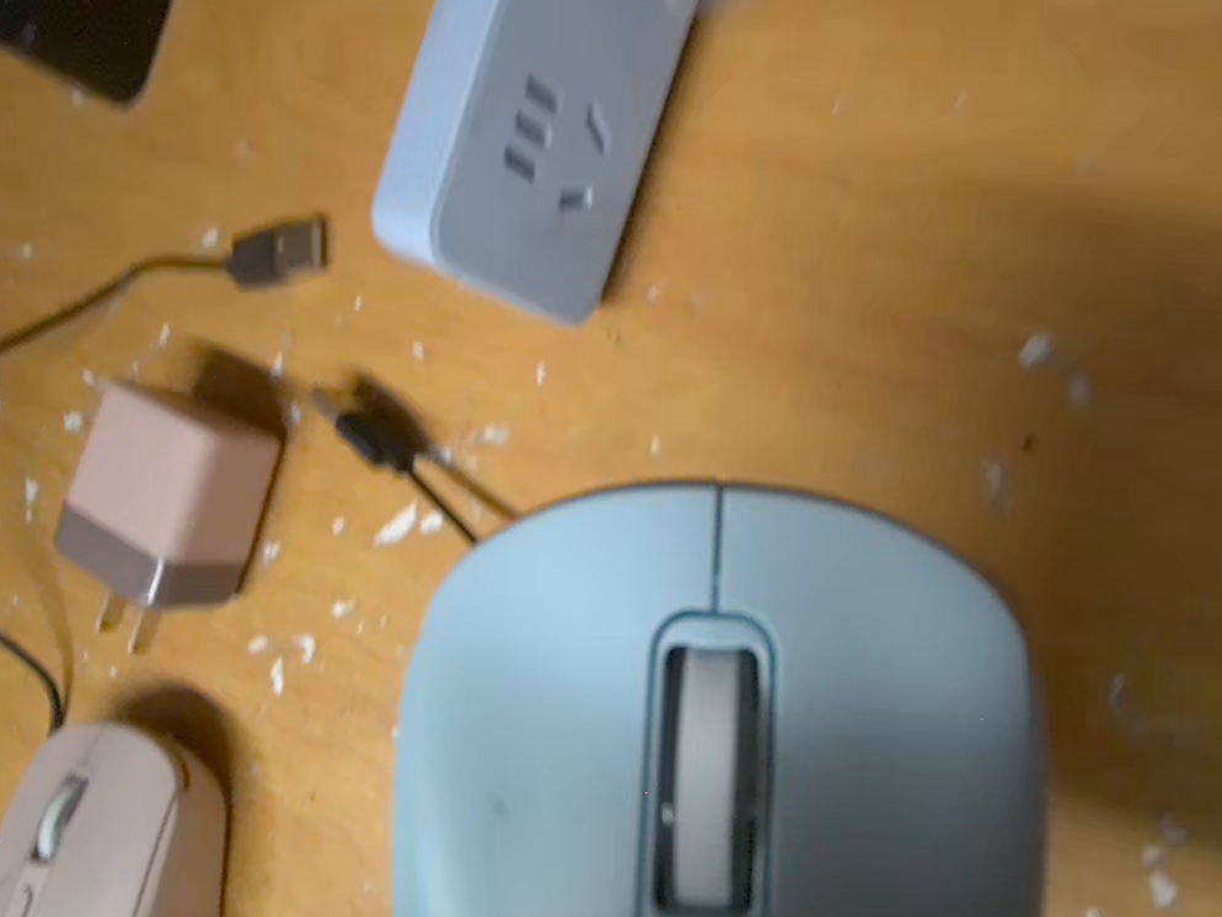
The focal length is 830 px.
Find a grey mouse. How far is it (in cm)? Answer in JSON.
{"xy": [632, 845], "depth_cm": 6.5}
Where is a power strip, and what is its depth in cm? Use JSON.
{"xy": [558, 25], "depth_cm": 15.9}
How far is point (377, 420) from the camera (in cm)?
20.7
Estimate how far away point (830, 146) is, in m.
0.176
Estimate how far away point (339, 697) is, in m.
0.211
